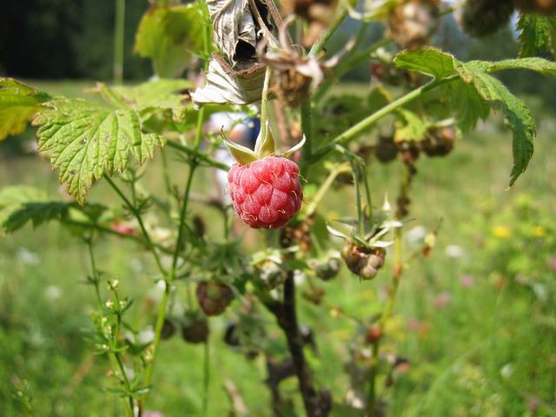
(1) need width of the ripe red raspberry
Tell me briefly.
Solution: Probably around 1.5 centimeters.
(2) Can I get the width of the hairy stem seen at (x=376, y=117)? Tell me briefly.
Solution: Roughly 0.2 centimeters.
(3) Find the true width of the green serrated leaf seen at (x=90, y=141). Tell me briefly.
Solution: Roughly 2.8 centimeters.
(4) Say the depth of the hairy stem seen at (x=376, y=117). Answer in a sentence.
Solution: I'd estimate 19.5 centimeters.
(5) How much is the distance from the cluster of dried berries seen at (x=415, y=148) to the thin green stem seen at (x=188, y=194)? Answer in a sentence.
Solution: My estimate is 6.9 centimeters.
